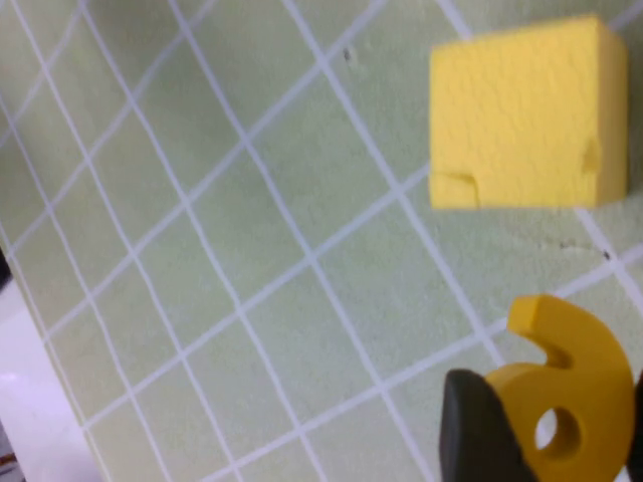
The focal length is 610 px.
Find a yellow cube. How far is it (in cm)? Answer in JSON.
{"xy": [522, 111], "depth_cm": 12.4}
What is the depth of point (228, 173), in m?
0.219
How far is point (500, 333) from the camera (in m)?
0.167
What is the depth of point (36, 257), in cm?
30.0
